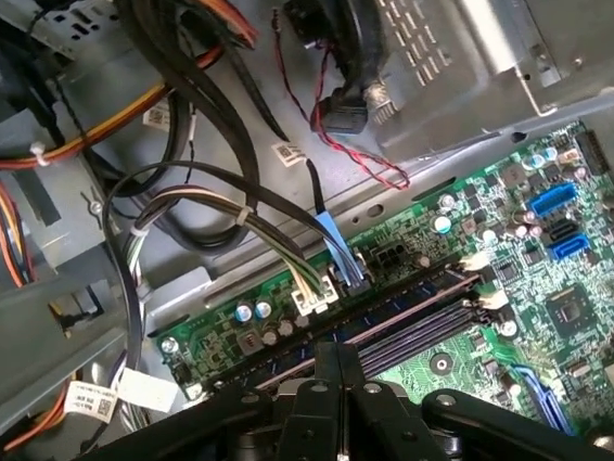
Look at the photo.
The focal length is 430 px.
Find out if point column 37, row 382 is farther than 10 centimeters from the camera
yep

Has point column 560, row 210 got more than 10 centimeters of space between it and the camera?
yep

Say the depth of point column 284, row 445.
about 8.3 centimeters

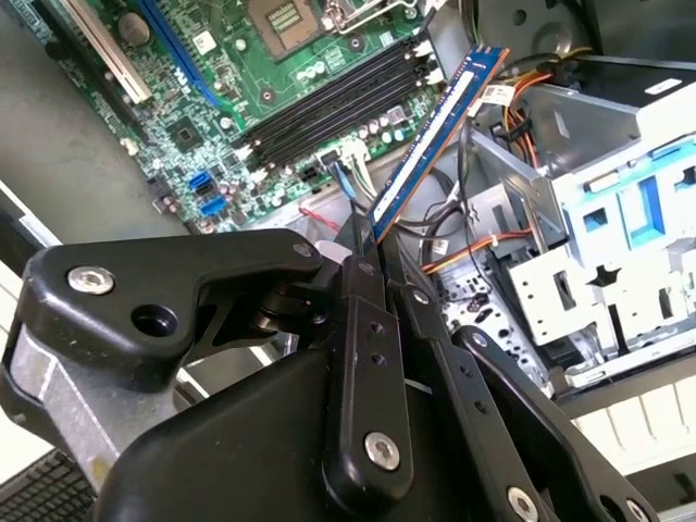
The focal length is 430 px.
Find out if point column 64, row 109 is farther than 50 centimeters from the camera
nope

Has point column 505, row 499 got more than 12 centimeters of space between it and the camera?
nope

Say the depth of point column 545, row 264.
about 23.3 centimeters

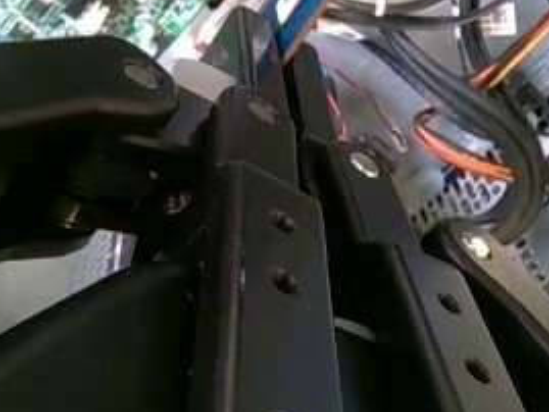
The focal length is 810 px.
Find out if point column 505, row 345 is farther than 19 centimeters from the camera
nope

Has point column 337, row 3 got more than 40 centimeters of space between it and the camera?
nope

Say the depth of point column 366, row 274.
about 10.3 centimeters

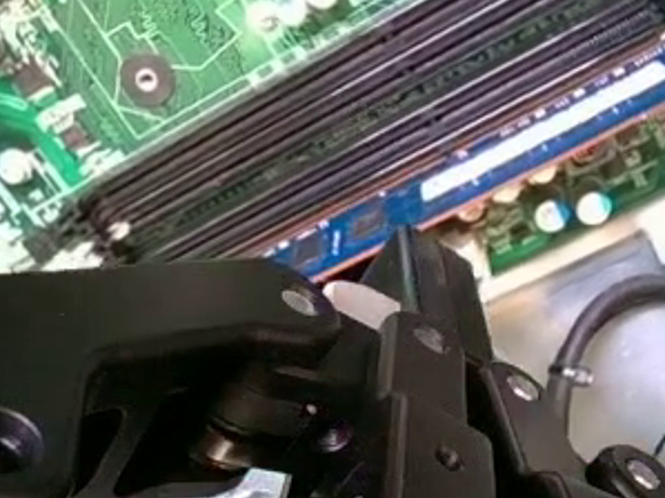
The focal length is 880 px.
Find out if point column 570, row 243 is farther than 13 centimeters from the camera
yep

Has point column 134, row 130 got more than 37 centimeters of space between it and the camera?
nope

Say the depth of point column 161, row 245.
about 21.3 centimeters

